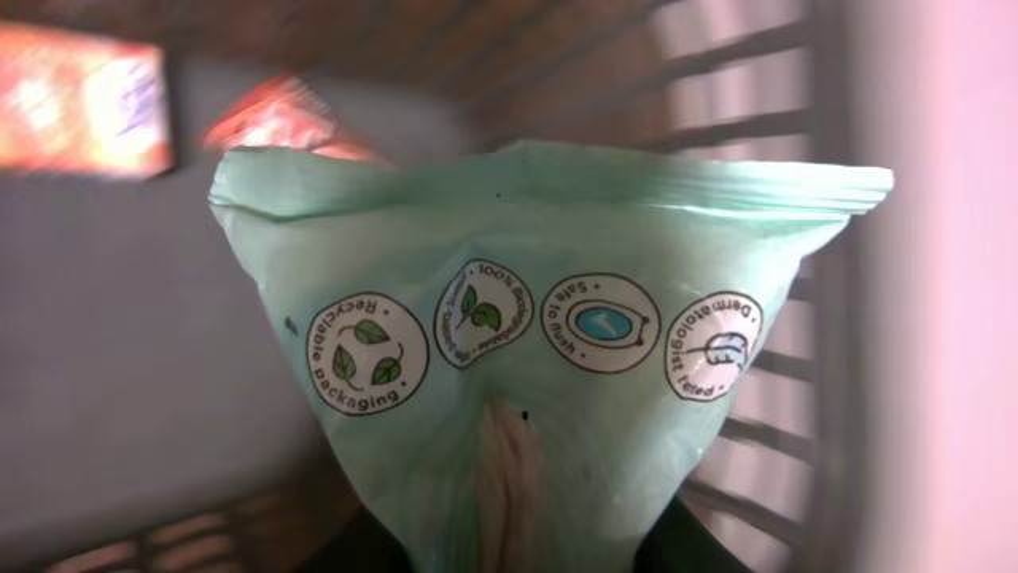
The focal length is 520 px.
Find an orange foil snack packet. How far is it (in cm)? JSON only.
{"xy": [83, 93], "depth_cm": 22.3}
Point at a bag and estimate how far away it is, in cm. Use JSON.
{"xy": [525, 295], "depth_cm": 7.7}
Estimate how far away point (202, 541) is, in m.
0.245
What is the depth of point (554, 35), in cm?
27.4
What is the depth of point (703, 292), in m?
0.073
